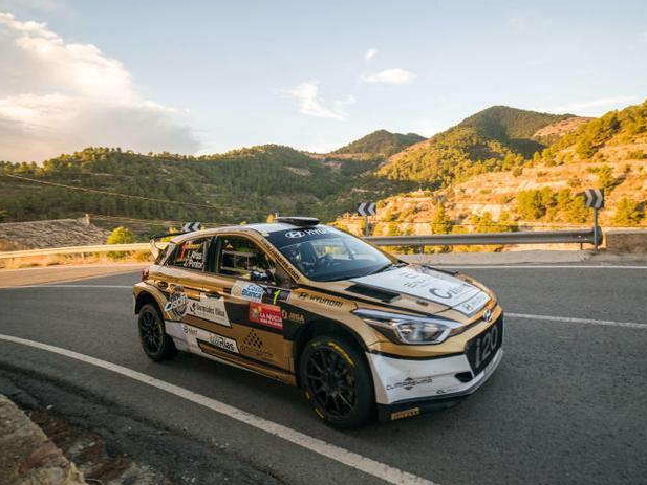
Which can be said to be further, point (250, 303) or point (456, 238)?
point (456, 238)

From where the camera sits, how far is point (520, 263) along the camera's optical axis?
8.03 metres

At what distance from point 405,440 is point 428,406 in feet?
1.07

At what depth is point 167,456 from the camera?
2867 millimetres

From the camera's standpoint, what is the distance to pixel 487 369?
2.91 m

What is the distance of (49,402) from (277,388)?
228cm

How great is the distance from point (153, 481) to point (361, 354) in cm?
158

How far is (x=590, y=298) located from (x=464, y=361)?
3.79 m

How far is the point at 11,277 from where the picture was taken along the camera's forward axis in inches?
643

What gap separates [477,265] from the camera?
330 inches

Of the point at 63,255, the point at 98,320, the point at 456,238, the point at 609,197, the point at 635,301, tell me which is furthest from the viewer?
the point at 609,197

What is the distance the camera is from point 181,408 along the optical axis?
3.61 metres

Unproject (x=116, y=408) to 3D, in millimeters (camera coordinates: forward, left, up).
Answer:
(3762, 1918, -1562)

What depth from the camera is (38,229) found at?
114 ft

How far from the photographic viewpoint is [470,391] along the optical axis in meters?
2.68

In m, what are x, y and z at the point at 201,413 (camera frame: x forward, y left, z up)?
(3.46, 1.06, -1.52)

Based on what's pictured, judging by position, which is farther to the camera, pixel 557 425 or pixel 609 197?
pixel 609 197

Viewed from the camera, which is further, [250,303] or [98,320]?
[98,320]

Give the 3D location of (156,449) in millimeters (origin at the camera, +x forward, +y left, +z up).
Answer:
(2975, 1234, -1563)

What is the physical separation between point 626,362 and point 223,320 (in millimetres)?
3871

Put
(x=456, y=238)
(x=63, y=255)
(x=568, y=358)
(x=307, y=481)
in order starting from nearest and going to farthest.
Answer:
(x=307, y=481) → (x=568, y=358) → (x=456, y=238) → (x=63, y=255)

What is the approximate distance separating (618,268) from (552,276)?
1.31 meters

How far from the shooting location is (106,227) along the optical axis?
64.7m
